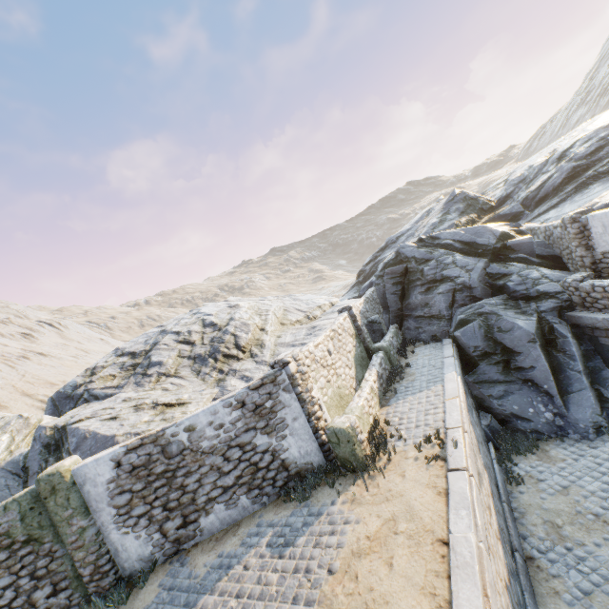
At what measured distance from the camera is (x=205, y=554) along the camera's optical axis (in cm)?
705

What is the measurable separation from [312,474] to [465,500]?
378 centimetres

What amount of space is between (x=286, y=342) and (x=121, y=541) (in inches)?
384

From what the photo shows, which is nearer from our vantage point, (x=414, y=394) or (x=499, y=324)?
(x=414, y=394)

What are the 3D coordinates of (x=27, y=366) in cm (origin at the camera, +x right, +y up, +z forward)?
(-3385, -761, 3716)

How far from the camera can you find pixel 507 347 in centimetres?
1138

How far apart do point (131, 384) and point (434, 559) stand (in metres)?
13.5

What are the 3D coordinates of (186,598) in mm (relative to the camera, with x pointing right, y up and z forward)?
(-2343, -5852, 6070)

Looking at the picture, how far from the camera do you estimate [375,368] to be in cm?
1131

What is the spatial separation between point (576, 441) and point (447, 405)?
16.9 ft

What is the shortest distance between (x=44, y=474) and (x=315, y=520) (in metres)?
6.29

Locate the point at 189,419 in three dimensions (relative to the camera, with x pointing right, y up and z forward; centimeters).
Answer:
(-287, -287, 761)

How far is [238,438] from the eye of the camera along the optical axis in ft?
25.5

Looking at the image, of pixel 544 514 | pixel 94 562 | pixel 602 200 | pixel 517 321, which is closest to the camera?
pixel 94 562

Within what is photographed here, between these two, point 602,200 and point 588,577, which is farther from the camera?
point 602,200

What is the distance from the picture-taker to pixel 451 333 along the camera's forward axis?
1284 cm

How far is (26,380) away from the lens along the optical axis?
34.3 metres

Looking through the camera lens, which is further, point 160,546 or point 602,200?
point 602,200

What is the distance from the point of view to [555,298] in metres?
11.2

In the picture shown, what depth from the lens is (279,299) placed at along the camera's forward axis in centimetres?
2475

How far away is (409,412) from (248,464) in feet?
15.9

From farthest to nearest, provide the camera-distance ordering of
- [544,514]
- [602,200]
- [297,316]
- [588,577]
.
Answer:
1. [297,316]
2. [602,200]
3. [544,514]
4. [588,577]

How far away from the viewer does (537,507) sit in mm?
8219
